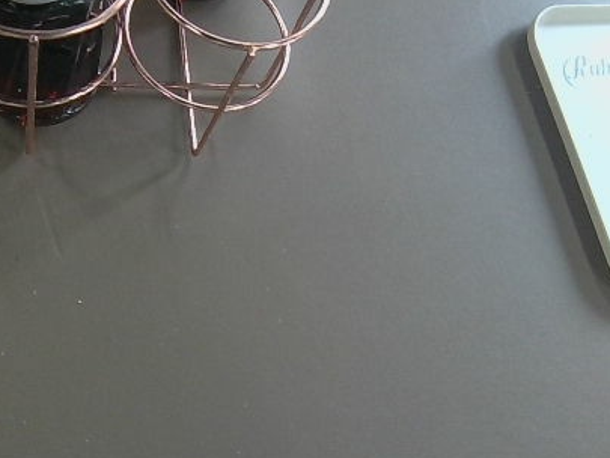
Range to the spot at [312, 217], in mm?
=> Around 407 mm.
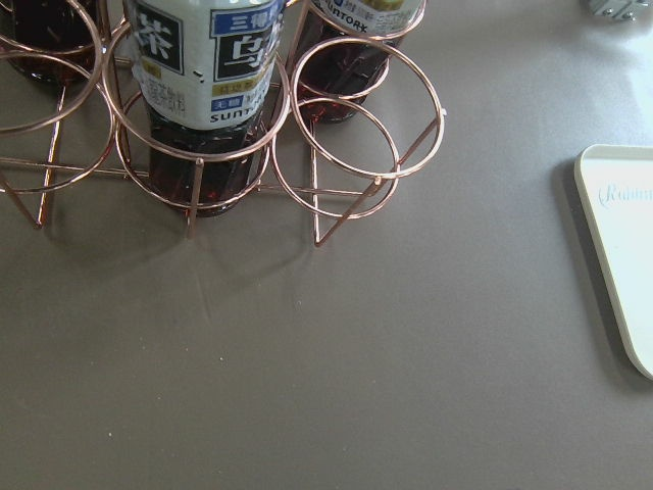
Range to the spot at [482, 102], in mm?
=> Around 438 mm.
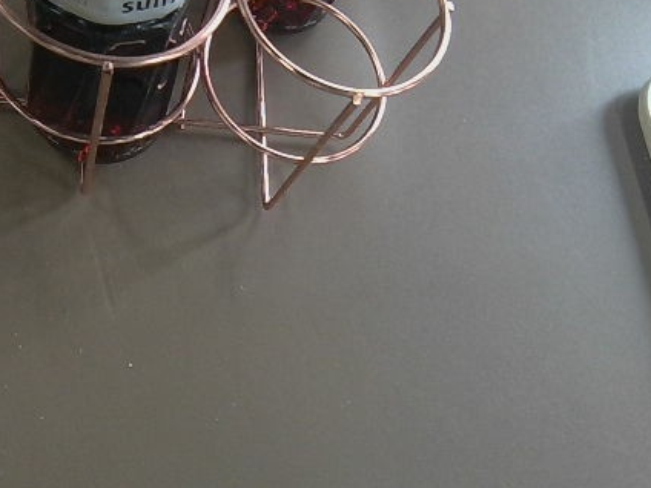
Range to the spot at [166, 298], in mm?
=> Around 326 mm.
